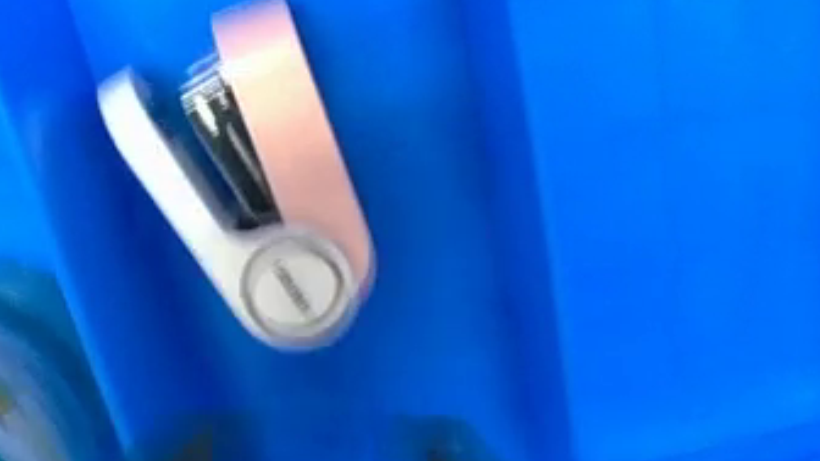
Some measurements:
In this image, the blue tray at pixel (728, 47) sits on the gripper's right.
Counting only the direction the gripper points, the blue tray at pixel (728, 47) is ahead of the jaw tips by 3.9in.
